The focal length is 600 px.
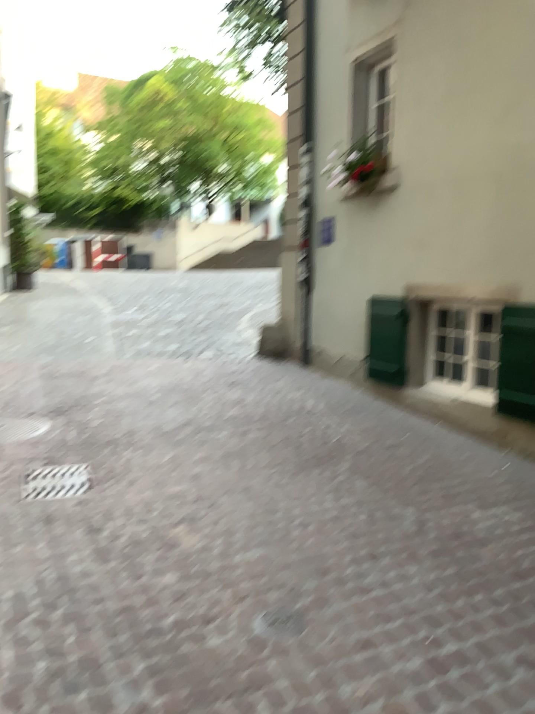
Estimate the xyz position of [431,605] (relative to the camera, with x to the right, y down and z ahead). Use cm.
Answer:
(69, 106, 253)

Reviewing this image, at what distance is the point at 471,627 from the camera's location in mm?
2391

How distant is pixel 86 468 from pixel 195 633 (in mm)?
1954

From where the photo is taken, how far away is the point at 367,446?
4555 mm

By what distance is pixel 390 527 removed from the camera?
10.7 ft

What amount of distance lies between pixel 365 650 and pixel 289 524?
1.05 metres

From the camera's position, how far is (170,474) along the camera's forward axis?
3.94 meters

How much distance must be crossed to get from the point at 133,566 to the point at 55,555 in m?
0.40

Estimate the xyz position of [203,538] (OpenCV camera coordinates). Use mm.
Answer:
(-336, 945, 3082)

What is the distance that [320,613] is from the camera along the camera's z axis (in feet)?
8.09

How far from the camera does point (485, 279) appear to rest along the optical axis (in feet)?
15.2

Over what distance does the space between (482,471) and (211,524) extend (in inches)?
75.8

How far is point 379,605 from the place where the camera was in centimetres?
253

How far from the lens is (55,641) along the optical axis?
224 centimetres

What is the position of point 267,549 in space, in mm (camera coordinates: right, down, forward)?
(-6, 970, 2982)

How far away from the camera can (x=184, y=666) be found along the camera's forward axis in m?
2.14

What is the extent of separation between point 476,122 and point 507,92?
322 millimetres
